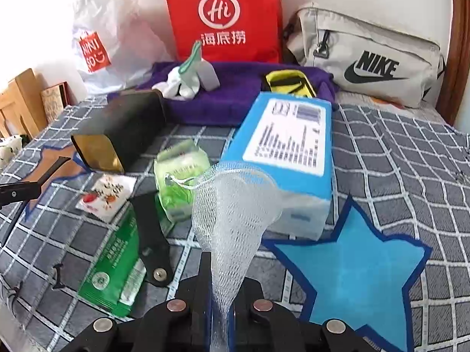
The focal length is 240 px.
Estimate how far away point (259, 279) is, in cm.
17.0
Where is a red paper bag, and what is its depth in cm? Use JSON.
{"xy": [226, 4], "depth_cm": 34.2}
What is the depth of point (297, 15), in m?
0.349
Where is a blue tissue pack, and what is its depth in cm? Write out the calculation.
Position in the image: (283, 136)
Edge pixels: (222, 156), (331, 171)
Span in pixels = √((331 − 222)² + (171 − 156)²) = 110 px
True span ≈ 8.7 cm
Depth = focal length × true span ÷ span in pixels = 240 × 8.7 ÷ 110 = 19.0 cm
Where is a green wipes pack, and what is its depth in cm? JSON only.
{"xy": [113, 281], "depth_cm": 17.3}
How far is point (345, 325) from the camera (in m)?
0.060
